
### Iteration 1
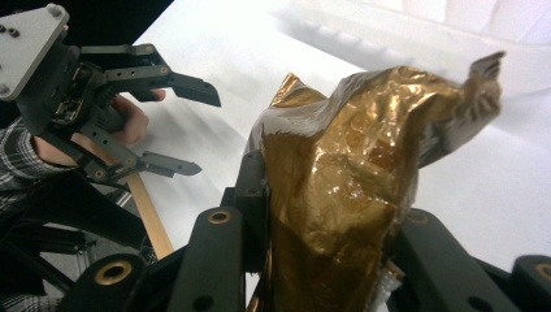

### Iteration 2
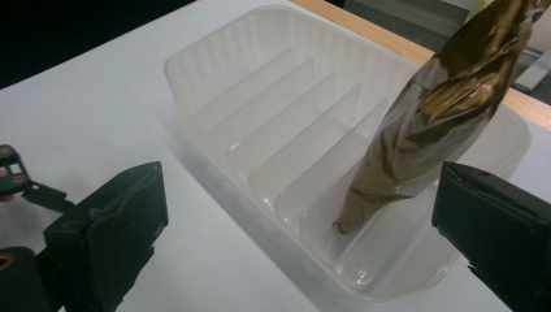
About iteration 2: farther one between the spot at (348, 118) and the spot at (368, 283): The spot at (348, 118)
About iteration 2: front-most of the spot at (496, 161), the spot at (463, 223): The spot at (463, 223)
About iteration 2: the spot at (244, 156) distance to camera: 22.0 cm
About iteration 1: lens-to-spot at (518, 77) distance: 17.2 cm
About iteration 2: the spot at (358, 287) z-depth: 20.6 cm
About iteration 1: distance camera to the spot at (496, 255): 14.5 cm
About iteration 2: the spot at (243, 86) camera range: 26.0 cm
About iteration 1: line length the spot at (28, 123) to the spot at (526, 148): 31.8 cm
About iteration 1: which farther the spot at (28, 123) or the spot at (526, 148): The spot at (28, 123)
